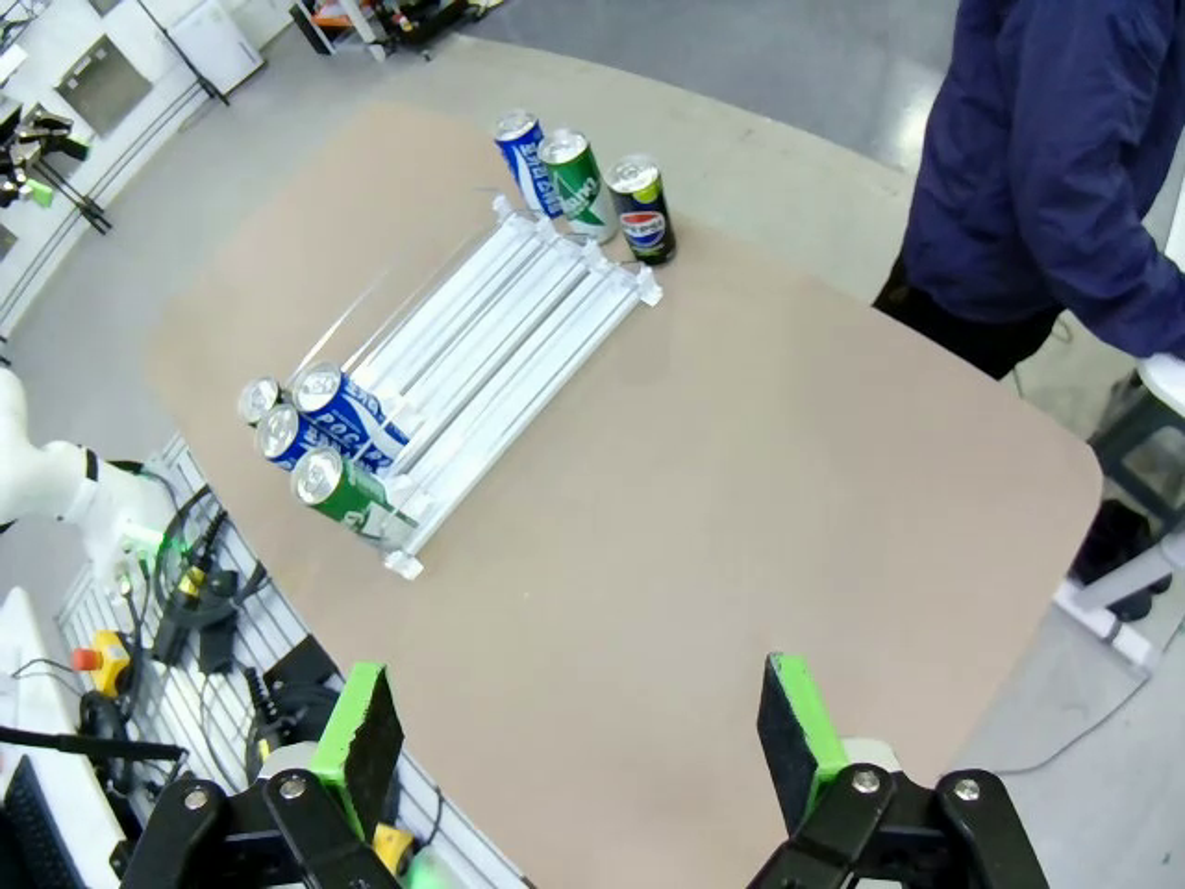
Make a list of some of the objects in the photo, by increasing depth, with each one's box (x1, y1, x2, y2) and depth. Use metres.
green soda can: [291, 448, 394, 539], 0.525 m
blue soda can: [256, 404, 335, 470], 0.552 m
black pepsi can: [605, 154, 676, 265], 0.588 m
blue soda can: [291, 361, 409, 472], 0.590 m
blue soda can: [494, 109, 563, 219], 0.645 m
green soda can: [539, 128, 618, 243], 0.658 m
white can rack: [343, 196, 661, 580], 0.695 m
red emergency stop button: [72, 648, 104, 672], 0.787 m
dark stool: [1091, 382, 1185, 541], 1.033 m

